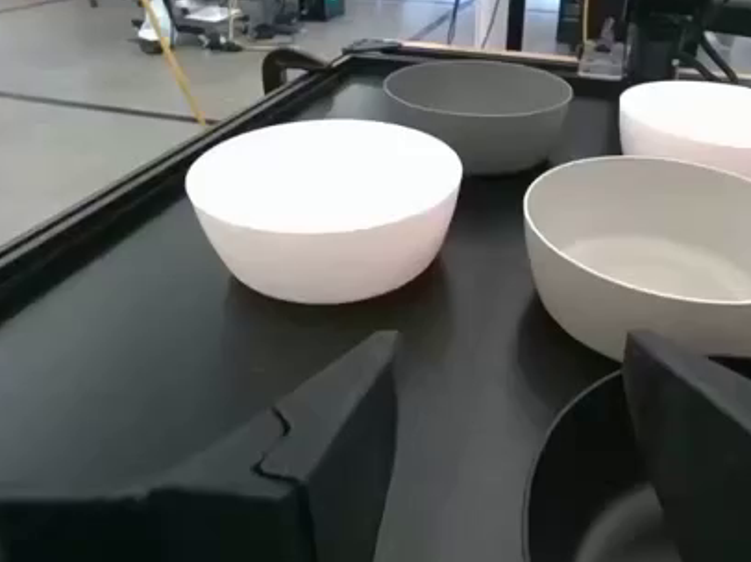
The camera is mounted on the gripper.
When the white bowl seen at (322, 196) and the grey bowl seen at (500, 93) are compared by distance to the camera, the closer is the white bowl.
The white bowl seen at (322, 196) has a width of 136 mm.
